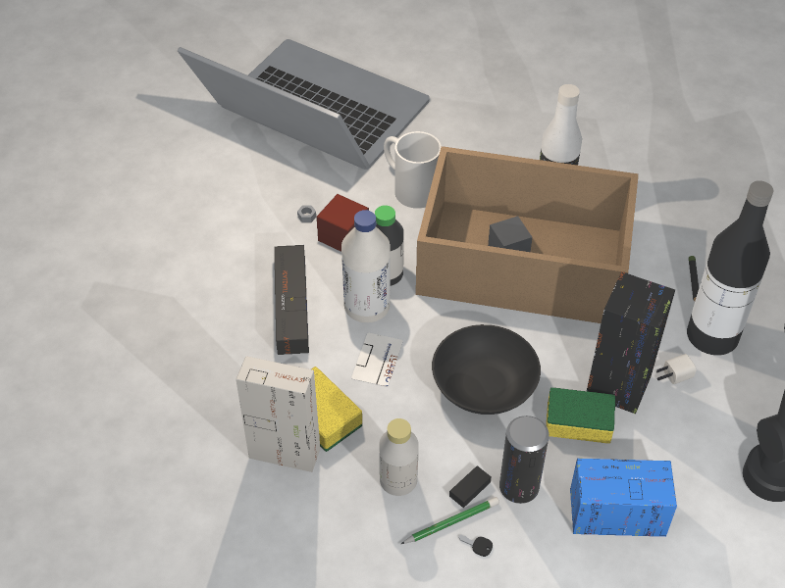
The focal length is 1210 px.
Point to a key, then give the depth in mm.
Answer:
[479, 545], 1545 mm

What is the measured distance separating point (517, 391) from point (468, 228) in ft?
1.055

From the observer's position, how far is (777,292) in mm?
1821

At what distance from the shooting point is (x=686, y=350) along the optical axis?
5.742 ft

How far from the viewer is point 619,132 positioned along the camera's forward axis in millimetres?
2046

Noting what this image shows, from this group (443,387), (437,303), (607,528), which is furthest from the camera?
(437,303)

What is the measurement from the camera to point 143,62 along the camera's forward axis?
216.3cm

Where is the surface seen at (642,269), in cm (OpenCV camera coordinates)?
(38.2, -3.8, 185.0)

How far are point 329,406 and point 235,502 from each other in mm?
180

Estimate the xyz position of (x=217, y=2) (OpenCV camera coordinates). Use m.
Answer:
(-0.329, -0.549, 2.275)

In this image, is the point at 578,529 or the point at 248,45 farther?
the point at 248,45

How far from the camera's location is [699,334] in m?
1.731

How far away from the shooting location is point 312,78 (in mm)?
2116

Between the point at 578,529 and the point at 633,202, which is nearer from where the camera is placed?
the point at 578,529

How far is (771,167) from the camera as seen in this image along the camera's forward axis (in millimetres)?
1994

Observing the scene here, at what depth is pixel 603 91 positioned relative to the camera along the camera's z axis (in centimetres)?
211.4

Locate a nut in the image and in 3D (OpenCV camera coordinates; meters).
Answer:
(306, 217), at (-0.135, -0.121, 1.900)

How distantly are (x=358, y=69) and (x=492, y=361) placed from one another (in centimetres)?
66.7

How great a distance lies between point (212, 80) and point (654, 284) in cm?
81.5
